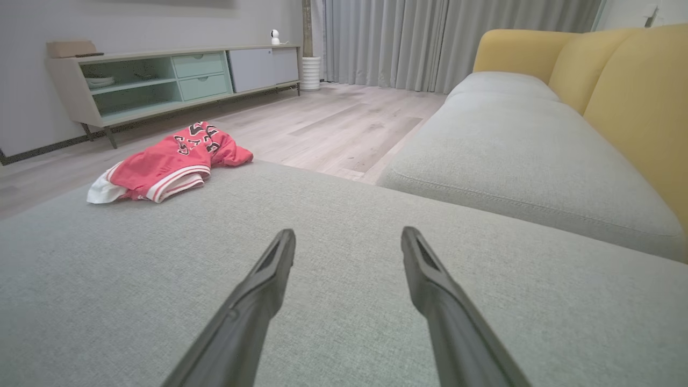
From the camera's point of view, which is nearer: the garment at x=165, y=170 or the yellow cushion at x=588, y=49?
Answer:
The garment.
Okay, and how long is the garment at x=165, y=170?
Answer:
Roughly 23.9 cm.
